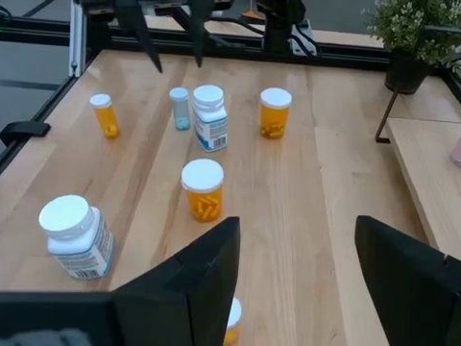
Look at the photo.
Question: If the orange medicine bottle near column 100, row 101 were nudged slightly to the left in the image, would the gap between it and the white cap near column 203, row 171 in the photo shrink? Answer in JSON.
Answer: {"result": "no"}

Question: Treating the image as a 2D array with row 0 at the bottom, is the orange medicine bottle near column 100, row 101 in a higher-numbered row than the white cap near column 203, row 171? Answer in JSON.
Answer: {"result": "yes"}

Question: In the picture, if the orange medicine bottle near column 100, row 101 slid a little to the left, would the sideways gap between the orange medicine bottle near column 100, row 101 and the white cap near column 203, row 171 widen? Answer in JSON.
Answer: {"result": "yes"}

Question: If detections are sorted by top-left-origin y in descending order, which comes first, the white cap near column 203, row 171 or the orange medicine bottle near column 100, row 101? Answer in JSON.
Answer: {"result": "the white cap"}

